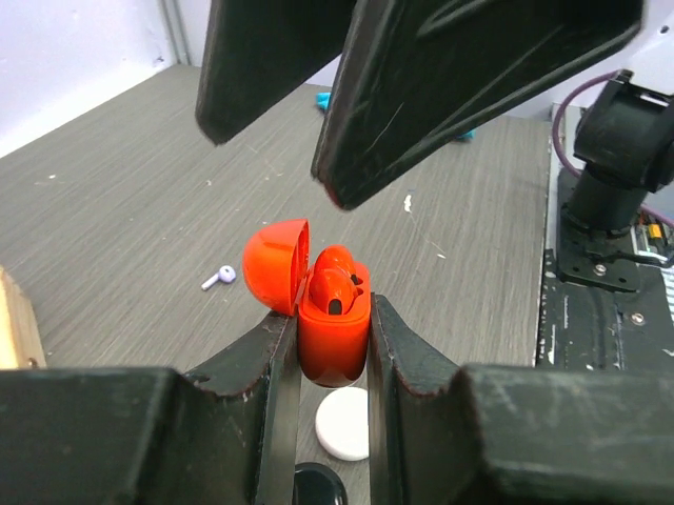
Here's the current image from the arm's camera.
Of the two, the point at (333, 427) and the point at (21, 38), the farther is the point at (21, 38).
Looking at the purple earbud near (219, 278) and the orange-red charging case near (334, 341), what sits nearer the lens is the orange-red charging case.
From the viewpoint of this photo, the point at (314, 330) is 10.8 cm away.
